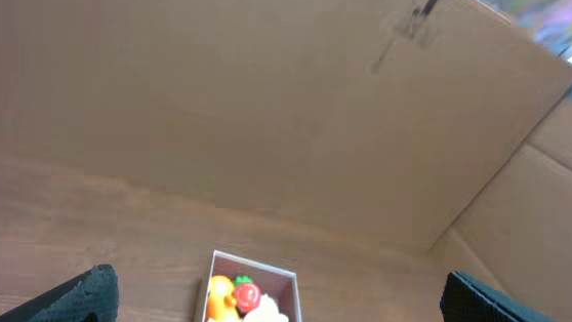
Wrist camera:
Q1. What's the camera's distance to the brown cardboard wall at 259,101?
A1. 831 mm

Q2. Not the pixel distance, the real one: how far is the brown cardboard wall at 259,101 from the spot at 325,9?
A2. 257 mm

Q3. How far away from the viewer does the spot at 459,143 sit?
A3. 1012 mm

Q4. From where the camera stands, is the spot at 19,235 or the spot at 153,220 closer?
A4. the spot at 19,235

